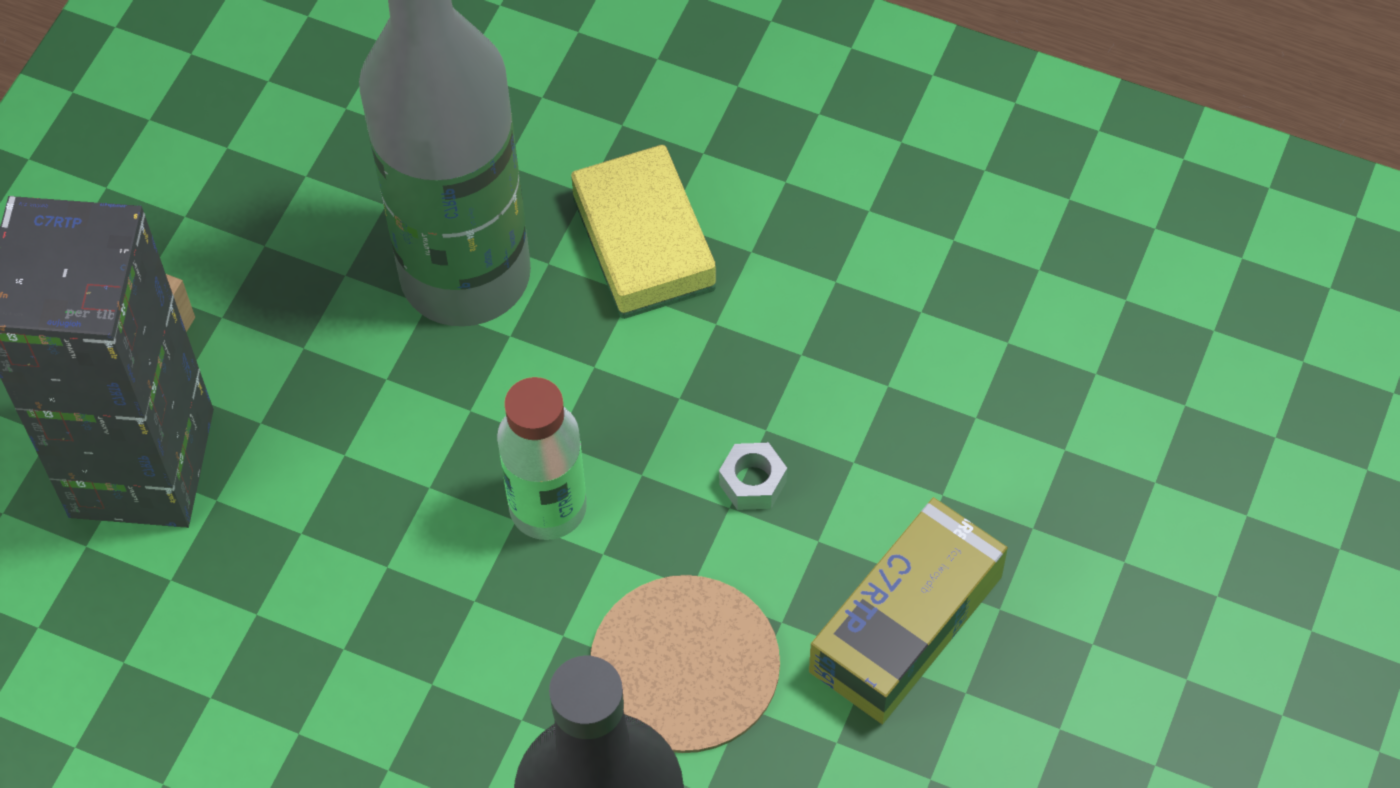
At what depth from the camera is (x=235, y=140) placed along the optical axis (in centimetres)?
159.9

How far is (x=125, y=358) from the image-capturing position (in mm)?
1320

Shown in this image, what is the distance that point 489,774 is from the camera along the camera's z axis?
4.604 feet

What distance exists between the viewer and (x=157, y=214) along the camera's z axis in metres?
1.575

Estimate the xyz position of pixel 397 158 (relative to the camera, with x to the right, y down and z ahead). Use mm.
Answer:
(-157, -122, 1396)

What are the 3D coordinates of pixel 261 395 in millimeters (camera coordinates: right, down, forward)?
(-246, 1, 1515)

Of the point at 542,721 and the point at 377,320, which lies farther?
the point at 377,320

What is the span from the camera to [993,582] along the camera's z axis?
56.77 inches

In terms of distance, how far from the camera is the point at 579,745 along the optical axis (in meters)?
1.117

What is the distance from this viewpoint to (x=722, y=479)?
4.829ft

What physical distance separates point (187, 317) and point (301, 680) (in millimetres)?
233

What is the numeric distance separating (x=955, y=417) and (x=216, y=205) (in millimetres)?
449

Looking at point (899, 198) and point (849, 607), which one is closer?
point (849, 607)

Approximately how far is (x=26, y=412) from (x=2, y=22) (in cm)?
115.3

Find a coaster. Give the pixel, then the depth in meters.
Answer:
(691, 659), 1.429 meters

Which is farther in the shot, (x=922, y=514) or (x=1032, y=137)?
(x=1032, y=137)

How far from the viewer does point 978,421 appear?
1.501m

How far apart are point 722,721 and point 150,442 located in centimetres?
33.0
